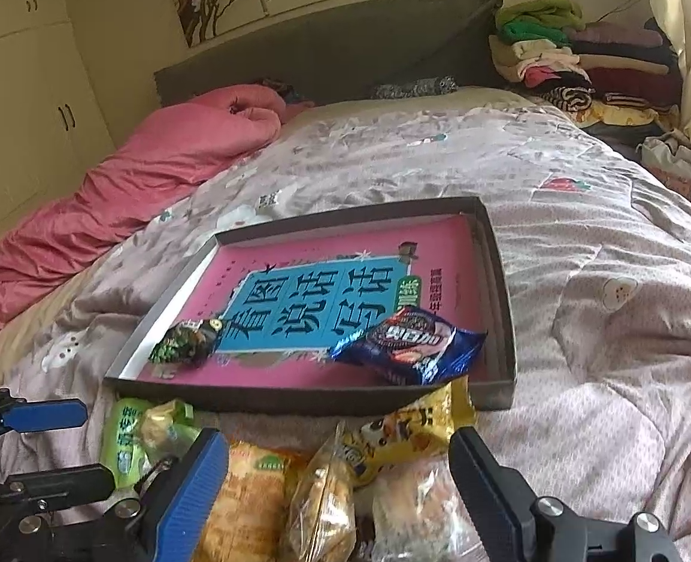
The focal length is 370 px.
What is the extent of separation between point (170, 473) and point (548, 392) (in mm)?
211

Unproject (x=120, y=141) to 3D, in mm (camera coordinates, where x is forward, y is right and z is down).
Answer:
(2414, -1774, -1192)

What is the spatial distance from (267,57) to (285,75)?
0.181m

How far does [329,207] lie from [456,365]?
13.67 inches

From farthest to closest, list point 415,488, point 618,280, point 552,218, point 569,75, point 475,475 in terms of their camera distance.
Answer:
point 569,75 → point 552,218 → point 618,280 → point 415,488 → point 475,475

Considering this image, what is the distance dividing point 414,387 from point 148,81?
9.574 ft

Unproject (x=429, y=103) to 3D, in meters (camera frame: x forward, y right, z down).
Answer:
(1.345, 0.333, -0.727)

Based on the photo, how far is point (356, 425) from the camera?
192 millimetres

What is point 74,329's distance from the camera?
15.66 inches

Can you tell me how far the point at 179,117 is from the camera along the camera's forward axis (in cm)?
78.0

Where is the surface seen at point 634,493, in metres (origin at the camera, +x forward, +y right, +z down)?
(0.116, 0.146, 0.098)

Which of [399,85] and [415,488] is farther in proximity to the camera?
[399,85]

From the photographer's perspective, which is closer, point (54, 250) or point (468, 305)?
point (468, 305)

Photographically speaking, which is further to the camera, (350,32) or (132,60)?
(132,60)

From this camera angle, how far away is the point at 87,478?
4.50 inches

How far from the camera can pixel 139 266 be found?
0.486 m

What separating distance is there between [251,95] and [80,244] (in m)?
0.884

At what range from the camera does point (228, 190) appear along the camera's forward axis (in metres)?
0.720

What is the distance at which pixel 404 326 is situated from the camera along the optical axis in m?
0.220

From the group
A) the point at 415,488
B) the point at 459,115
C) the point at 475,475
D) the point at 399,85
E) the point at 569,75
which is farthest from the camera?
the point at 399,85

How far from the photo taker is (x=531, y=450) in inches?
6.19

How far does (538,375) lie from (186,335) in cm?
25.9

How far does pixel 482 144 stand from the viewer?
654 mm
